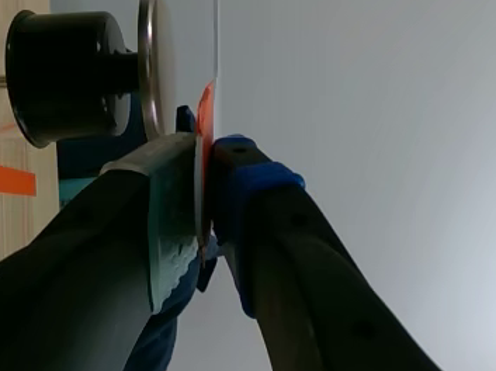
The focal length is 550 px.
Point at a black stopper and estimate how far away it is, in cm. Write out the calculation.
Position in the image: (70, 63)
Endpoints: (7, 79), (138, 79)
Span in pixels = 138 - 7 = 131 px
Real span: about 3.3 cm
Depth = focal length * real span / span in pixels = 550 * 3.3 / 131 = 13.9 cm
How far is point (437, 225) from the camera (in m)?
1.33
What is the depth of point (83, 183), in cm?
59.8
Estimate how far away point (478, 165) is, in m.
1.22
